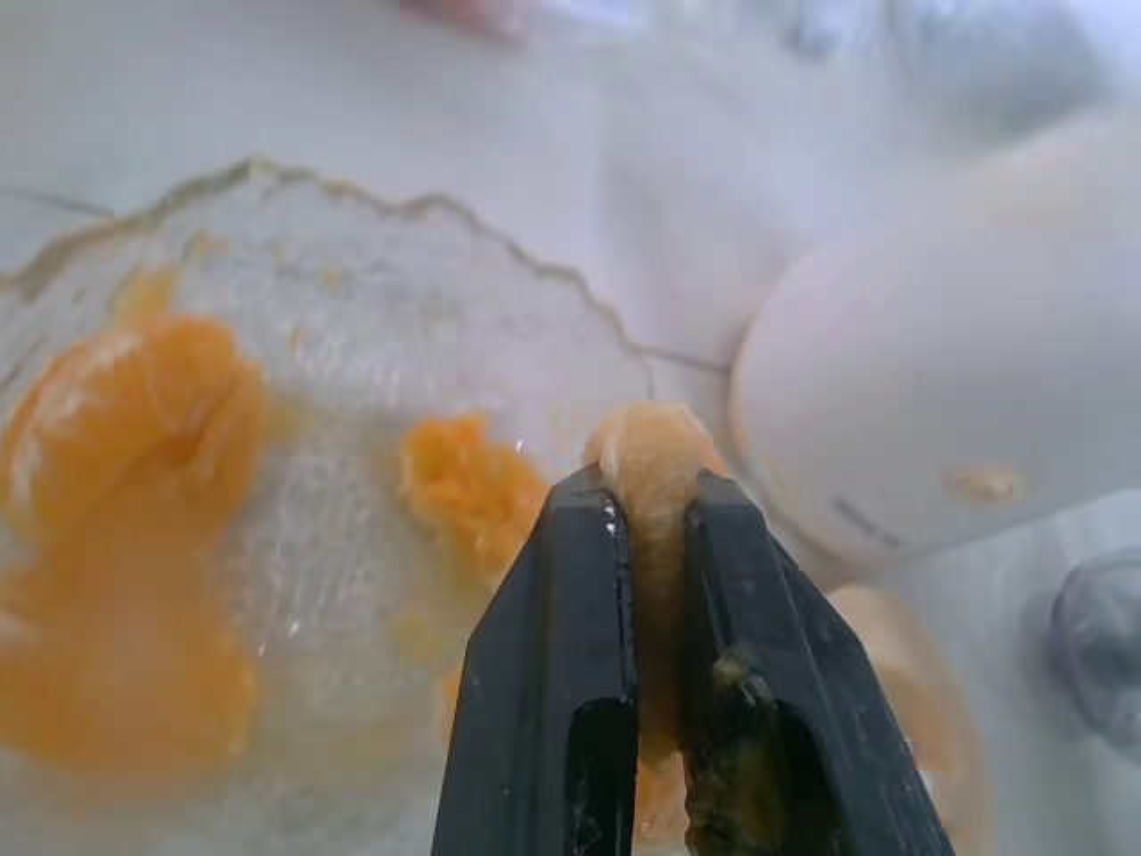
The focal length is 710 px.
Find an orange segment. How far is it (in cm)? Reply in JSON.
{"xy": [469, 485], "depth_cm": 19.9}
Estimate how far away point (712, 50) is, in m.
0.387
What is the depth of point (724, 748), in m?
0.062
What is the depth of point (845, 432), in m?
0.257
